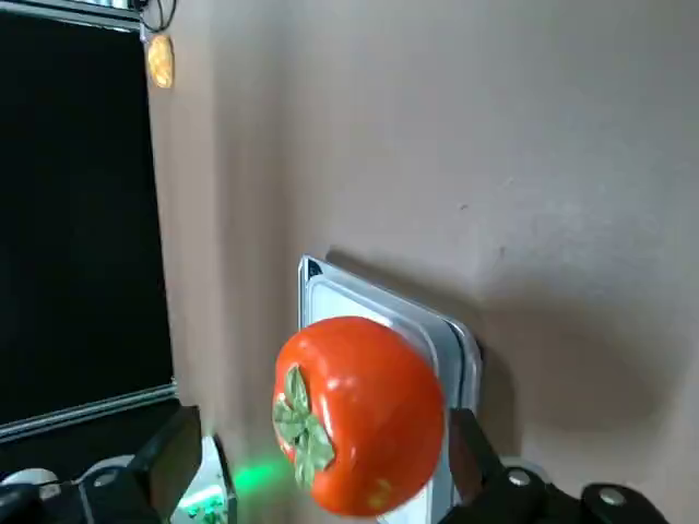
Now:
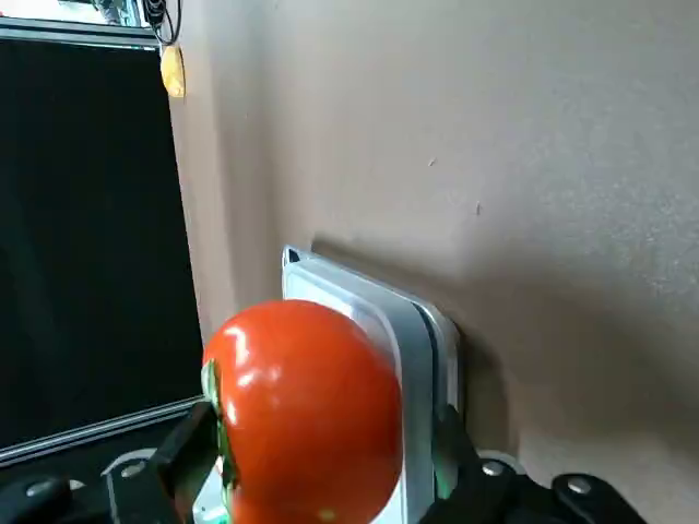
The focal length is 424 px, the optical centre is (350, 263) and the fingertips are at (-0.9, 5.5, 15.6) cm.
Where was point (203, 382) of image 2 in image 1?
[286, 383]
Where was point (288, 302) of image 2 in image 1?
[350, 319]
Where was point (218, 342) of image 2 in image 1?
[297, 351]
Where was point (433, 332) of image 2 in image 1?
[462, 347]
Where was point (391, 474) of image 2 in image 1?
[431, 464]
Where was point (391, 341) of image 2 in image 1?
[432, 353]
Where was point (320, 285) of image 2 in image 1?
[357, 300]
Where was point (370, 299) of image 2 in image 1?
[411, 317]
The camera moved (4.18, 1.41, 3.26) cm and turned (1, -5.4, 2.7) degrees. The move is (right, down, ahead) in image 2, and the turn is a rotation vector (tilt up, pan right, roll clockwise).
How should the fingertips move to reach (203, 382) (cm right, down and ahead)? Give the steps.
Match in image 1: (286, 383)
Lens distortion: small
With the camera's turn undone = (286, 383) rotated by (-1, 5.4, -2.7) degrees = (332, 392)
Parallax in x = 332 - 203 = 129 px
Pixels from centre = 332 - 350 = -18 px
Depth = (focal length * move right - pixels from centre * move ahead) / parallax = (424 * 4.18 - (-18) * 3.26) / 129 = (1772.32 - (-58.68)) / 129 = 1831 / 129 = 14.2 cm
Right of the camera = (x - centre x) * depth / focal length = (203 - 350) * 14.2 / 424 = -4.9 cm
Down from the camera = (y - centre y) * depth / focal length = (382 - 263) * 14.2 / 424 = 4.0 cm
Offset = (right, down, depth) - fingertips = (-4.9, 4.0, 14.2) - (-0.9, 5.5, 15.6) = (-4.0, -1.5, -1.4) cm
Between the fingers? maybe
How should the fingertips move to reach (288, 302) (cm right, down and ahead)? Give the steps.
Match in image 1: (350, 319)
Lens distortion: small
With the camera's turn undone = (350, 319) rotated by (-1, 5.4, -2.7) degrees = (393, 326)
Parallax in x = 393 - 288 = 105 px
Pixels from centre = 393 - 350 = 43 px
Depth = (focal length * move right - pixels from centre * move ahead) / parallax = (424 * 4.18 - 43 * 3.26) / 105 = (1772.32 - 140.18) / 105 = 1632.14 / 105 = 15.5 cm
Right of the camera = (x - centre x) * depth / focal length = (288 - 350) * 15.5 / 424 = -2.3 cm
Down from the camera = (y - centre y) * depth / focal length = (302 - 263) * 15.5 / 424 = 1.4 cm
Offset = (right, down, depth) - fingertips = (-2.3, 1.4, 15.5) - (-0.9, 5.5, 15.6) = (-1.4, -4.1, -0.1) cm
Between the fingers? no
